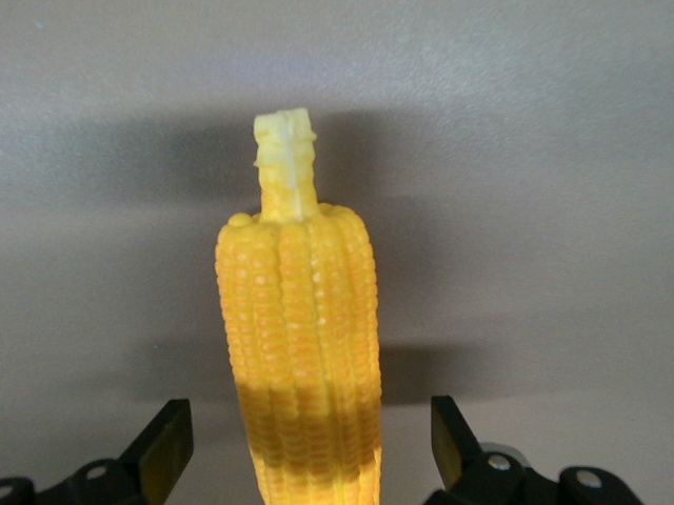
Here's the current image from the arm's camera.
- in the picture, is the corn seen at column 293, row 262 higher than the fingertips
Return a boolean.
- True
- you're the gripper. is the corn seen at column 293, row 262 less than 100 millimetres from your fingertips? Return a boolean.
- True
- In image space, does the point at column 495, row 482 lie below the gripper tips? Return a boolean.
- True
